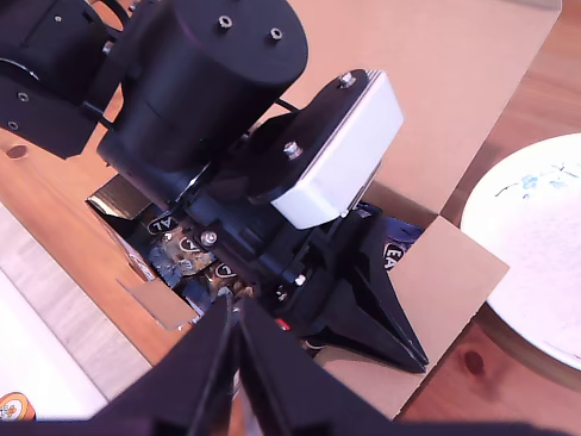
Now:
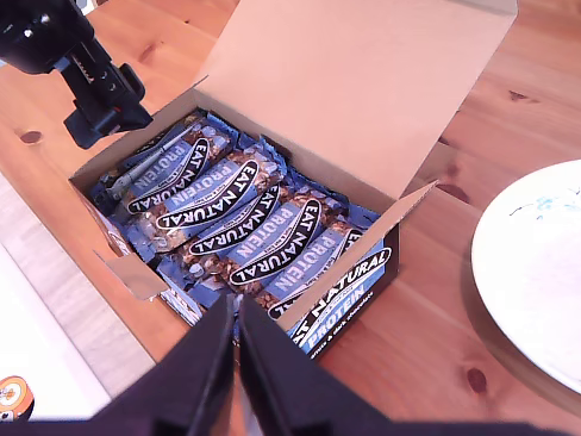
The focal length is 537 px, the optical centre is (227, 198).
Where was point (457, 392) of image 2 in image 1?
[455, 375]
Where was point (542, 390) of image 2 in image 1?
[539, 367]
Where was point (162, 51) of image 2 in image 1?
hidden
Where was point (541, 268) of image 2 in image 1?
[530, 246]
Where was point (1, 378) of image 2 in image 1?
[2, 395]
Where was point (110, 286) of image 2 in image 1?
[104, 295]
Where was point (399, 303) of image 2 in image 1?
hidden
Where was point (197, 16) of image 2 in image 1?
hidden
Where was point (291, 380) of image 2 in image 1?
on the gripper
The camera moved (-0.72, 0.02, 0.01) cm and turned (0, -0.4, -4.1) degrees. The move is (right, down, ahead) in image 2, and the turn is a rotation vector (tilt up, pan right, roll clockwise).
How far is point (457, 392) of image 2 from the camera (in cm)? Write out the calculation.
In image 1: (455, 375)
Lens distortion: small
Without the rotation = (455, 375) rotated by (0, 0.4, 4.1) degrees = (446, 392)
Shift in x = 446 − 457 = -11 px
Pixels from centre = 446 − 227 = 219 px
Depth = (focal length × move right − pixels from centre × move ahead) ÷ shift = (537 × (-0.72) − 219 × 0.01) ÷ (-11) = (-386.64 − 2.19) ÷ (-11) = -388.83 ÷ (-11) = 35.3 cm
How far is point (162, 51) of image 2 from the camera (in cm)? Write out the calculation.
In image 1: hidden, so can't triangulate
Depth by eye ≈ 72.6 cm
